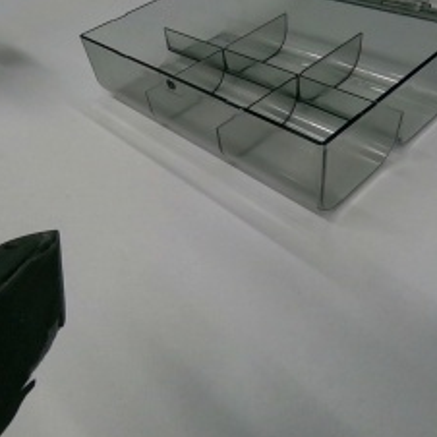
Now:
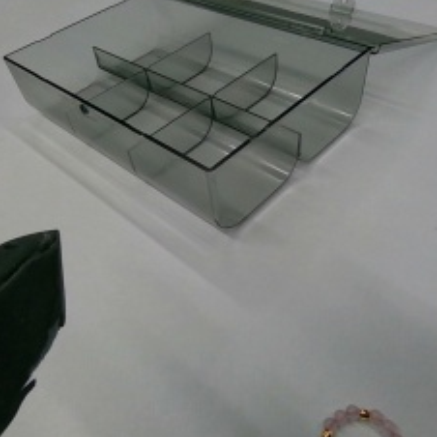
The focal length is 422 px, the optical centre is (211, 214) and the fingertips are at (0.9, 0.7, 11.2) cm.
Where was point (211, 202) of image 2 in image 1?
[322, 178]
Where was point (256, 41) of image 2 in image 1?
[334, 24]
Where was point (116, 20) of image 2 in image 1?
[188, 1]
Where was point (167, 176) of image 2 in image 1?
[255, 156]
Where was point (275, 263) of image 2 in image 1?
[380, 248]
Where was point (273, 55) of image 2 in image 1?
[358, 34]
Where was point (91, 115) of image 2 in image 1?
[178, 89]
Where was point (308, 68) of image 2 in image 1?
[392, 50]
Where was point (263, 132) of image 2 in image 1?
[372, 107]
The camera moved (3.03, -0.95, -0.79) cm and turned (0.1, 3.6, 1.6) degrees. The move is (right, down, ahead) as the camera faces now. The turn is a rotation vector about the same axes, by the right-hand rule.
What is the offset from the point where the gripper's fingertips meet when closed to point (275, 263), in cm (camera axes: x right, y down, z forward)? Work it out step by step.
In image 1: (380, 248)
Lens distortion: small
Without the rotation = (380, 248) rotated by (-0.1, -3.6, -1.6) degrees = (351, 244)
Shift in x = 351 − 275 = 76 px
Pixels from centre = 351 − 211 = 140 px
Depth = (focal length × move right − pixels from centre × move ahead) ÷ shift = (422 × 3.03 − 140 × (-0.79)) ÷ 76 = (1278.66 − (-110.6)) ÷ 76 = 1389.26 ÷ 76 = 18.3 cm
Right of the camera = (x − centre x) × depth ÷ focal length = (275 − 211) × 18.3 ÷ 422 = 2.8 cm
Down from the camera = (y − centre y) × depth ÷ focal length = (263 − 214) × 18.3 ÷ 422 = 2.1 cm
Offset = (right, down, depth) − fingertips = (2.8, 2.1, 18.3) − (0.9, 0.7, 11.2) = (1.9, 1.4, 7.1) cm
Would closing now pinch that exact spot? no
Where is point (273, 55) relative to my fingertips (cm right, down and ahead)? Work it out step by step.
In image 1: (358, 34)
Lens distortion: small
Without the rotation = (358, 34) rotated by (-0.1, -3.6, -1.6) degrees = (324, 35)
Shift in x = 324 − 273 = 51 px
Pixels from centre = 324 − 211 = 113 px
Depth = (focal length × move right − pixels from centre × move ahead) ÷ shift = (422 × 3.03 − 113 × (-0.79)) ÷ 51 = (1278.66 − (-89.27)) ÷ 51 = 1367.93 ÷ 51 = 26.8 cm
Right of the camera = (x − centre x) × depth ÷ focal length = (273 − 211) × 26.8 ÷ 422 = 3.9 cm
Down from the camera = (y − centre y) × depth ÷ focal length = (55 − 214) × 26.8 ÷ 422 = -10.1 cm
Offset = (right, down, depth) − fingertips = (3.9, -10.1, 26.8) − (0.9, 0.7, 11.2) = (3.0, -10.8, 15.6) cm
Would closing now pinch that exact spot? no
